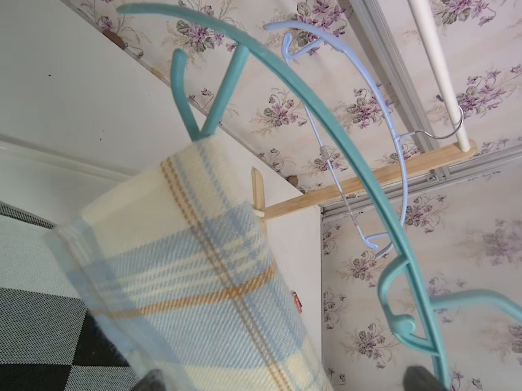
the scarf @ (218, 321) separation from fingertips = 88 mm
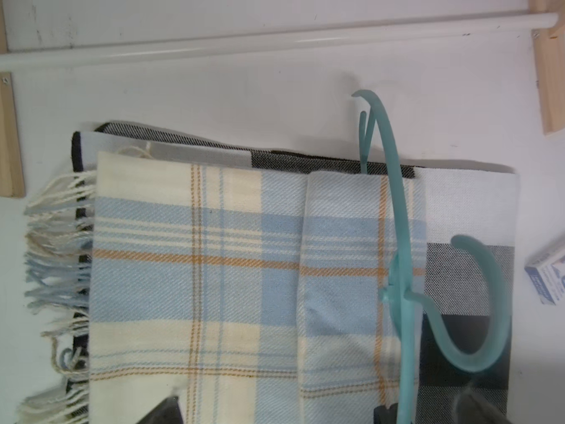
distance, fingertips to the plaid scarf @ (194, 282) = 208 mm
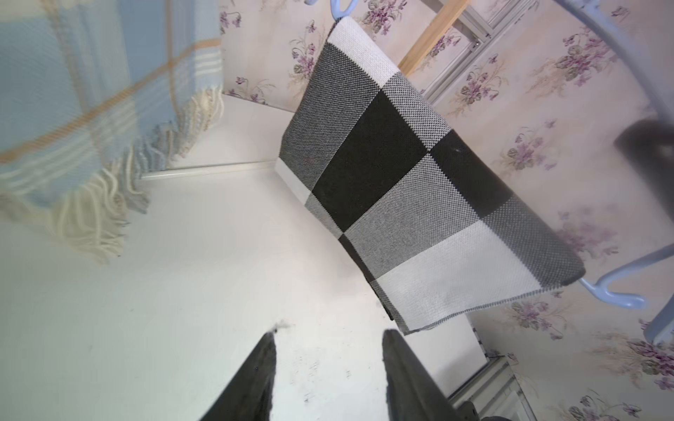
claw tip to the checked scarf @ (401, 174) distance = 171 mm
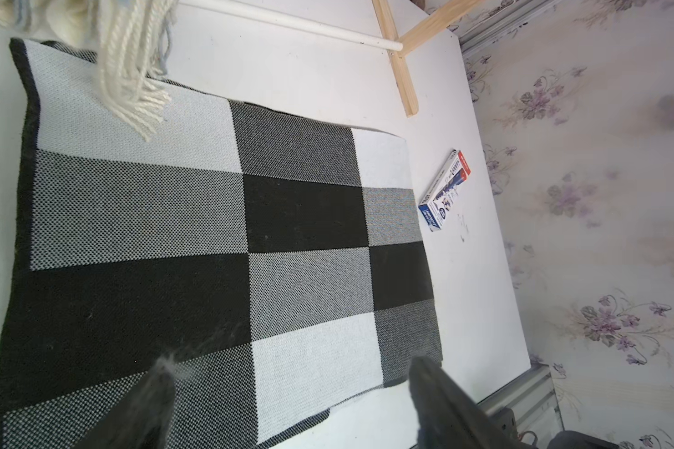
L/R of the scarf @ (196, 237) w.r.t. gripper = left
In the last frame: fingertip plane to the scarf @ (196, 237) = 156 mm
